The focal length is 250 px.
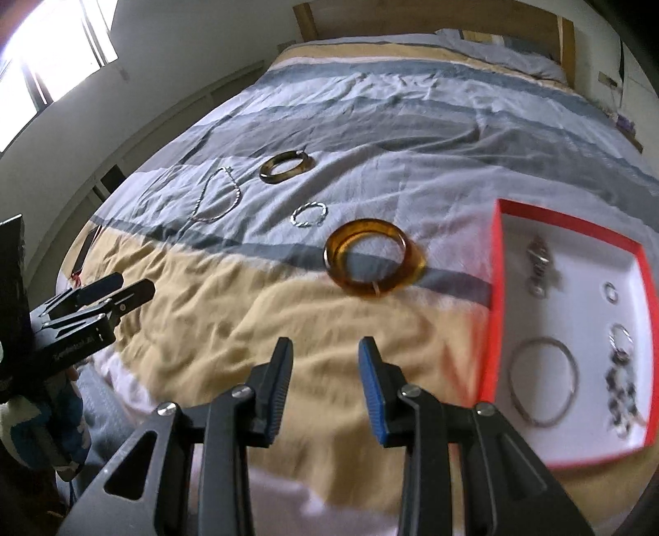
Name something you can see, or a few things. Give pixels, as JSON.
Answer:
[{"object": "thick round resin bangle", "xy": [373, 258]}, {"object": "small twisted silver ring-shaped bracelet", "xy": [309, 215]}, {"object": "thin silver hoop", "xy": [544, 382]}]

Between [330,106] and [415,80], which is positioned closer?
[330,106]

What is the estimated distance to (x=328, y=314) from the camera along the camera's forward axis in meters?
0.190

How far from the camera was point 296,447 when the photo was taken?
0.133 metres

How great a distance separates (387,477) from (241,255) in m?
0.239

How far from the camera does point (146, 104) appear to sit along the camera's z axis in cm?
88.7

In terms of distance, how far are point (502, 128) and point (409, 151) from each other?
220 millimetres

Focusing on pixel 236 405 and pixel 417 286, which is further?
pixel 417 286

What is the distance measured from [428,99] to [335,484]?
630 millimetres

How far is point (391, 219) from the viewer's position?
0.766ft

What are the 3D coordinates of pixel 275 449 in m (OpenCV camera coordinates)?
(-0.033, 0.113, 0.136)

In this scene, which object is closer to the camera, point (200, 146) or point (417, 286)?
point (417, 286)

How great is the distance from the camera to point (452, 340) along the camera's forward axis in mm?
160

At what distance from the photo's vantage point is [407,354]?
15.7 centimetres

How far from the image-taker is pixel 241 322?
20.8 cm

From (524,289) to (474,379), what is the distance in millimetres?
92

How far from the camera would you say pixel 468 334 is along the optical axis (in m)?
0.158

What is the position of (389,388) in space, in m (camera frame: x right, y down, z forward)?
(0.022, 0.038, 0.080)
